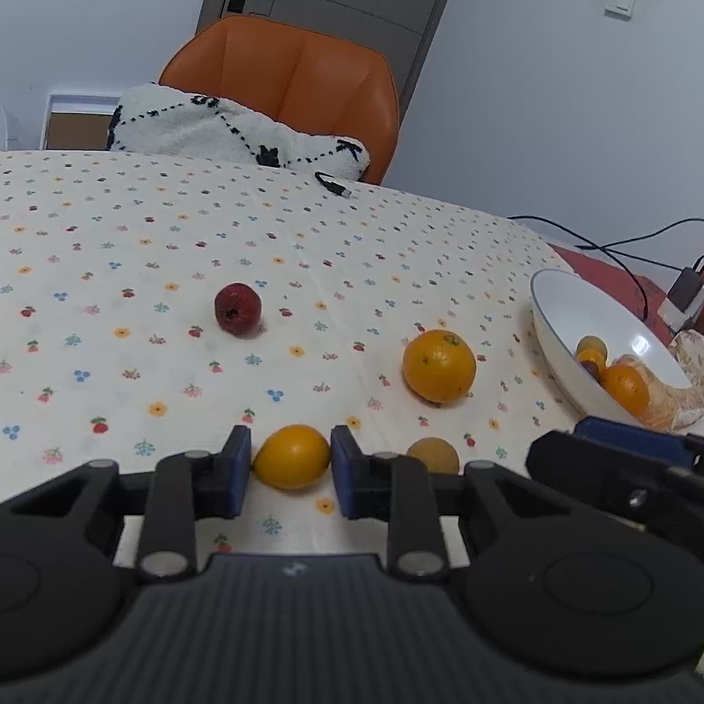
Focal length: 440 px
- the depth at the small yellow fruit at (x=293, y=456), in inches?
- ~6.1 in
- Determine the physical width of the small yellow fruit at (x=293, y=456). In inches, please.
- ~1.0 in
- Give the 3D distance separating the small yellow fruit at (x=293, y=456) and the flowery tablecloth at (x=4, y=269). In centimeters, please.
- ~19.7 cm
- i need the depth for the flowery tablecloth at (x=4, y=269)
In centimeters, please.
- ~21.5 cm
